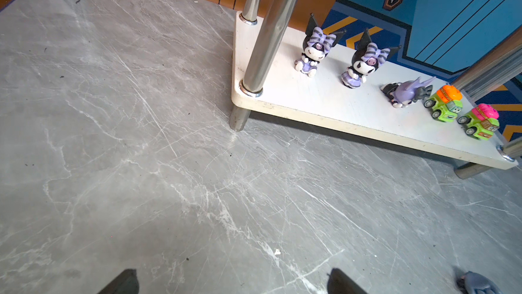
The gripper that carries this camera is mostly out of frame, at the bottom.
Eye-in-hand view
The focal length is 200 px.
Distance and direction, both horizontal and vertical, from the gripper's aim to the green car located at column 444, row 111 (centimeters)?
You'd go 33.8 centimeters to the right and 2.1 centimeters up.
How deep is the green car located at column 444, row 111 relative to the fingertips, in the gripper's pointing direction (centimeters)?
I'd say 25.8 centimeters.
